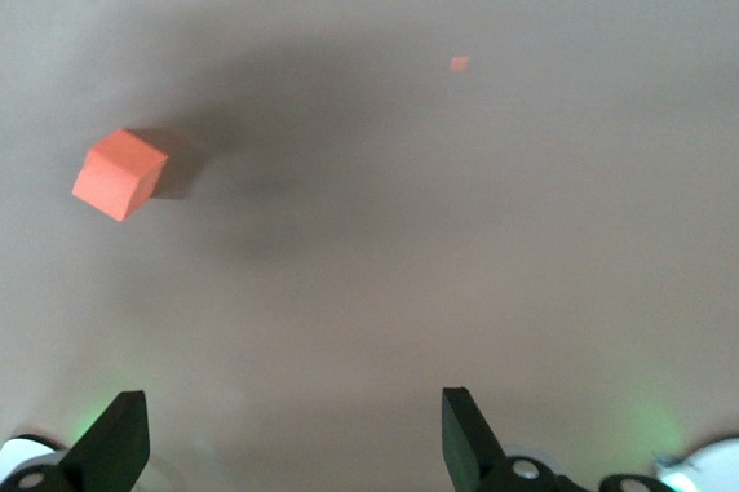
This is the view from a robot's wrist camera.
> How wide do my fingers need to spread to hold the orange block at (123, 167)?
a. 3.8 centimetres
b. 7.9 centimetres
b
